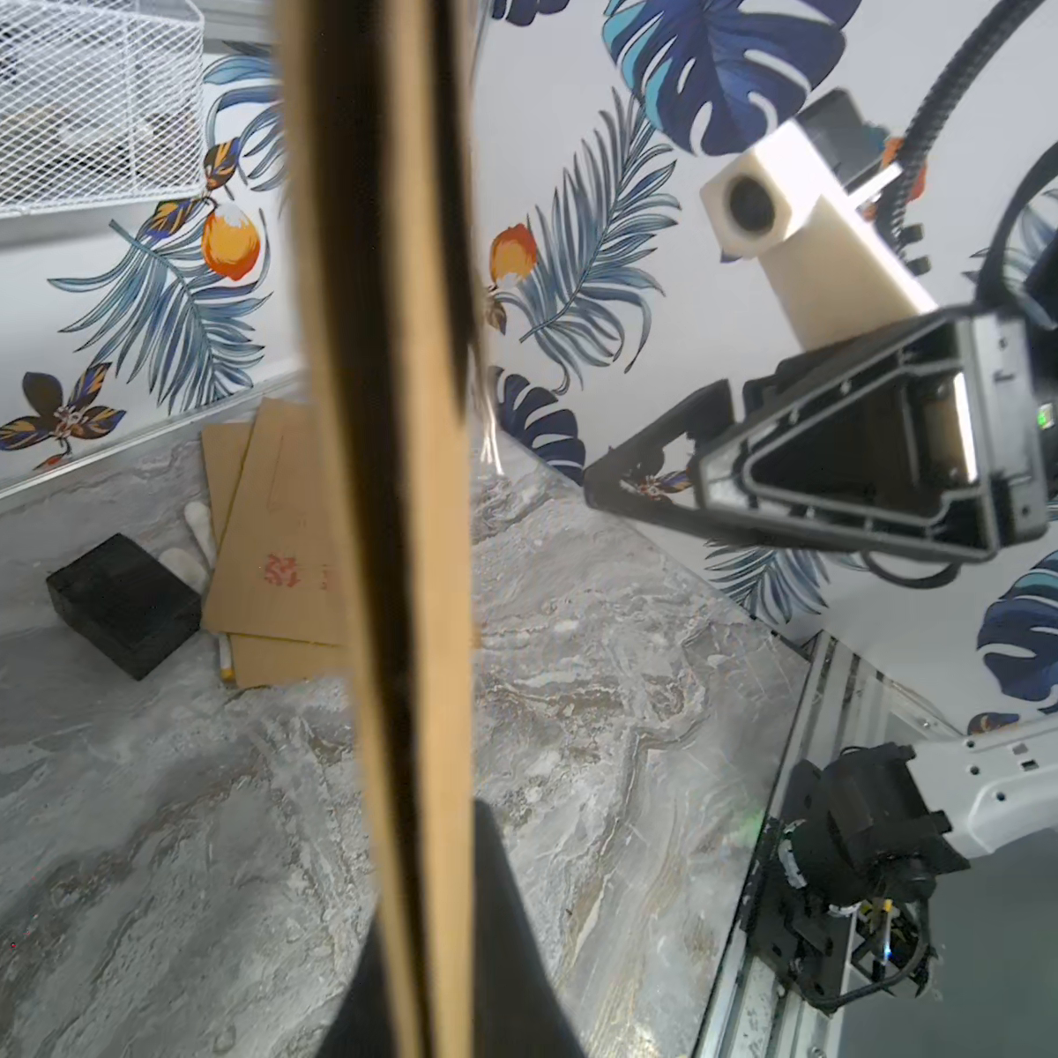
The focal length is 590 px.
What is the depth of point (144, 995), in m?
0.363
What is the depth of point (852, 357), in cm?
18.2
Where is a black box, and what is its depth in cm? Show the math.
Position in the image: (126, 605)
Edge pixels: (74, 559), (177, 647)
Apparent span = sqrt((177 - 74)^2 + (647 - 559)^2) = 135 px
True span: about 10.9 cm
Distance = focal length * true span / apparent span = 590 * 10.9 / 135 = 47.6 cm
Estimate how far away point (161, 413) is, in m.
0.692
